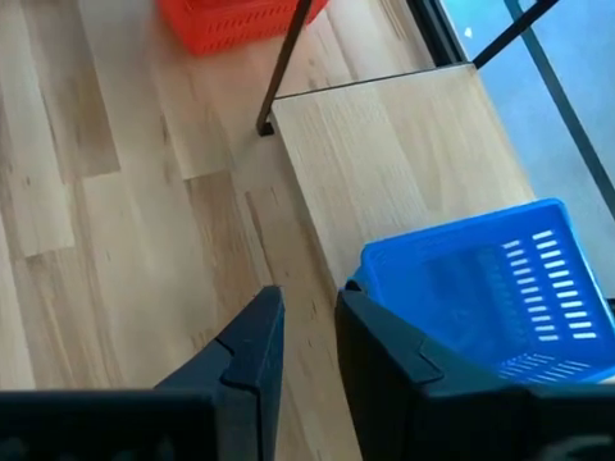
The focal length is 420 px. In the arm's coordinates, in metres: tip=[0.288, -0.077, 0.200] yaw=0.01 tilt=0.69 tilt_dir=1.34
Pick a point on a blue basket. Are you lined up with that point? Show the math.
Blue basket: at (483, 277)
Where the gripper would land if lowered straight down: (231, 342)
Gap right in the image ~ 0.195 m
Gap up in the image ~ 0.050 m
Image right, in the arm's axes = (cos(yaw), sin(yaw)) = (cos(0.01), sin(0.01)) = (1.000, 0.010)
Image up, in the arm's axes = (-sin(yaw), cos(yaw)) = (-0.010, 1.000)
Move = gap right * image right + gap up * image up = 0.195 * (1.000, 0.010) + 0.050 * (-0.010, 1.000) = (0.195, 0.052) m
Goal = tip + move = (0.288, -0.077) + (0.195, 0.052) = (0.483, -0.025) m
Distance to move = sqrt(0.195**2 + 0.052**2) = 0.202 m
Lined up (within 0.02 m)? 0.202 >= 0.02, so no
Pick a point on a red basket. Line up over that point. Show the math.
Red basket: at (215, 24)
Where the gripper would land if lowered straight down: (231, 342)
Gap right in the image ~ -0.026 m
Gap up in the image ~ 0.245 m
Image right, in the arm's axes = (cos(yaw), sin(yaw)) = (cos(0.01), sin(0.01)) = (1.000, 0.010)
Image up, in the arm's axes = (-sin(yaw), cos(yaw)) = (-0.010, 1.000)
Move = gap right * image right + gap up * image up = -0.026 * (1.000, 0.010) + 0.245 * (-0.010, 1.000) = (-0.028, 0.245) m
Goal = tip + move = (0.288, -0.077) + (-0.028, 0.245) = (0.260, 0.168) m
Distance to move = sqrt((-0.028)**2 + 0.245**2) = 0.247 m
Lined up before moving (within 0.02 m)? 0.247 >= 0.02, so no
